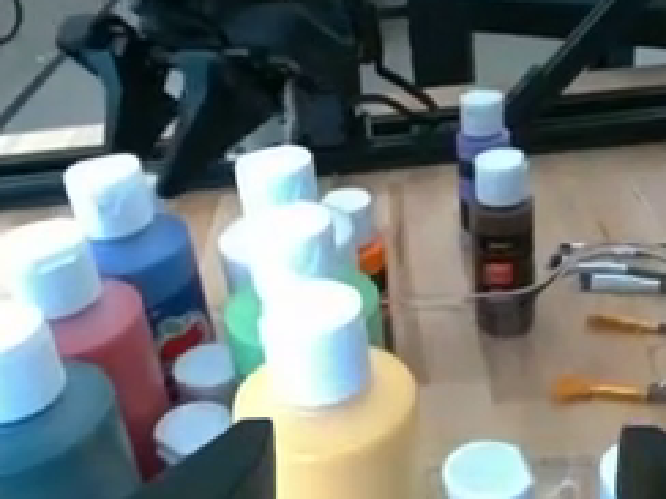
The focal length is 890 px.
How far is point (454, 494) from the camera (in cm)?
25.3
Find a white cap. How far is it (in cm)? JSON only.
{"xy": [489, 486], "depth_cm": 25.2}
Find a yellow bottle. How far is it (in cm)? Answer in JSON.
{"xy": [334, 388], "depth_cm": 22.1}
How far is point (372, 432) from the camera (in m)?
0.223
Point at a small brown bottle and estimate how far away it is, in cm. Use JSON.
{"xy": [503, 219], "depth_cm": 45.7}
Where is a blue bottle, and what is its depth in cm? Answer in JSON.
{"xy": [137, 238], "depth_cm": 31.8}
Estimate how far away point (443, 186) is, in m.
0.667
